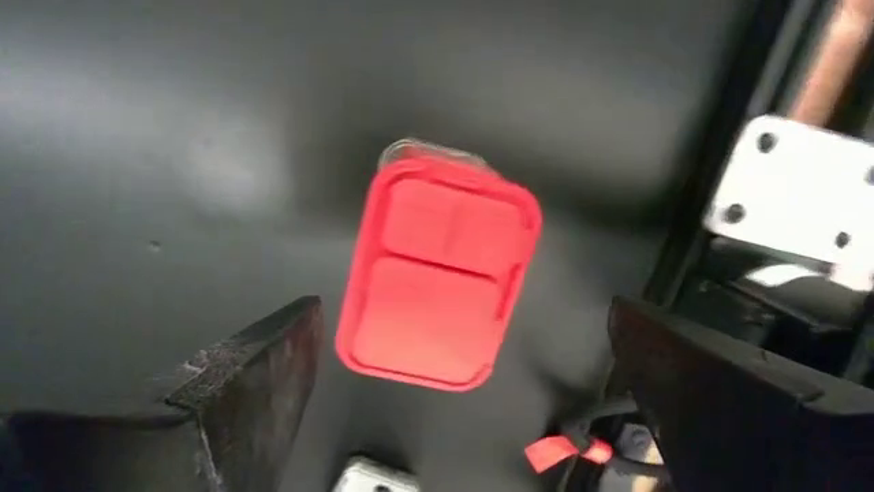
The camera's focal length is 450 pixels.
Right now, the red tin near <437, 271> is 1.8 cm from the gripper tips.
